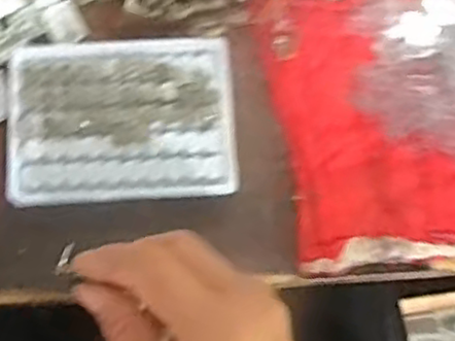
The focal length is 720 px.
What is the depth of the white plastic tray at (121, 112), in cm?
42.7
